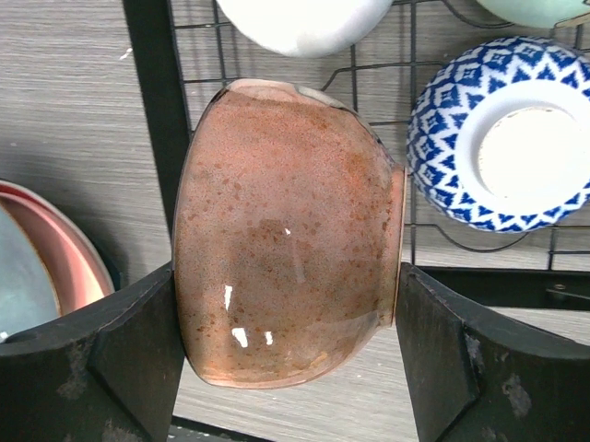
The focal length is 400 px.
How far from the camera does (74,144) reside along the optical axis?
35.7cm

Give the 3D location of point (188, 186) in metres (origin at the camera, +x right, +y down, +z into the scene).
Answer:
(-0.030, -0.010, 0.113)

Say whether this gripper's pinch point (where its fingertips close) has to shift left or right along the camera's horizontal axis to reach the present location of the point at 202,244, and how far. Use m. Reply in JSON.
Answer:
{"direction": "left", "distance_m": 0.025}

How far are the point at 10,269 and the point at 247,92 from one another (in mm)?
340

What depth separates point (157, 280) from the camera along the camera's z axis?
0.386 feet

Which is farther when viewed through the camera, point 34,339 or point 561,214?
point 561,214

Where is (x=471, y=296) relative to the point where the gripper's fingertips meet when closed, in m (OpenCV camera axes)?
(0.111, 0.030, 0.098)

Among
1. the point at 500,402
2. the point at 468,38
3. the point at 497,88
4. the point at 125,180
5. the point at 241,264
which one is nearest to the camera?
the point at 500,402

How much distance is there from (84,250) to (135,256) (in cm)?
5.7

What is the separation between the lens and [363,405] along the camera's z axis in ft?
1.215

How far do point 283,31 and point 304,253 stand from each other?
0.163m

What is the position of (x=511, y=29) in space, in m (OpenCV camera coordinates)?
(0.134, -0.119, 0.243)

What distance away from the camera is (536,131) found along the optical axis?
18.7cm

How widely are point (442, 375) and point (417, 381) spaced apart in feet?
0.076

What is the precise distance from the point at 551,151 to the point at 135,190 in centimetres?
31.4

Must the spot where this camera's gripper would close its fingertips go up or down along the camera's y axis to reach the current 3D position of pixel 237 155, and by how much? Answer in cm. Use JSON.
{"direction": "up", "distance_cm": 3.6}

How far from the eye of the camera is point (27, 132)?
36.6 cm

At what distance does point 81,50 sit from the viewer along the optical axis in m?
0.326

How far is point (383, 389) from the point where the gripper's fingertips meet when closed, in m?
0.262

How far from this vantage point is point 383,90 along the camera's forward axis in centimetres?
27.7

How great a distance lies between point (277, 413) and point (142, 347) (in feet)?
1.130

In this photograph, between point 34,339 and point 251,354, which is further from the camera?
point 251,354

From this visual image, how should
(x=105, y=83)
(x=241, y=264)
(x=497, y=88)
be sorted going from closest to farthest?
1. (x=241, y=264)
2. (x=497, y=88)
3. (x=105, y=83)

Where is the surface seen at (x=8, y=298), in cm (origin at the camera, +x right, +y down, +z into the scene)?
(-26.3, 7.2, 36.7)

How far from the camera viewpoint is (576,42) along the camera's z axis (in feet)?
0.777

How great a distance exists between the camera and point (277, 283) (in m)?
0.113

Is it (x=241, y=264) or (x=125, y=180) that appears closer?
(x=241, y=264)
